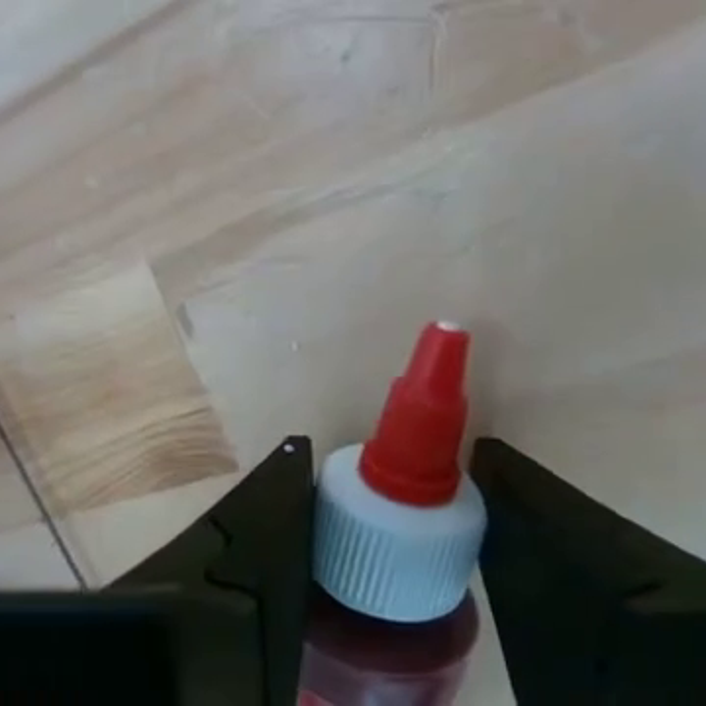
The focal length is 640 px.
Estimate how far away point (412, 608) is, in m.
0.089
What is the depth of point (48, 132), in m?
0.115
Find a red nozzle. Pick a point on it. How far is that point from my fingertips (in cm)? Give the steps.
Where the fingertips would meet: pixel (397, 463), depth: about 10.9 cm
Red nozzle: pixel (426, 414), depth: about 9.1 cm
Ahead = object depth - fingertip depth = 9.1 - 10.9 = -1.8 cm
Right of the fingertips: about 0.2 cm
Down from the fingertips: about -1.0 cm
Total distance = sqrt(ahead^2 + right^2 + down^2) = sqrt((-1.8)^2 + 0.2^2 + (-1.0)^2) = 2.1 cm
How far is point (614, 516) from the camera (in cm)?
7.5
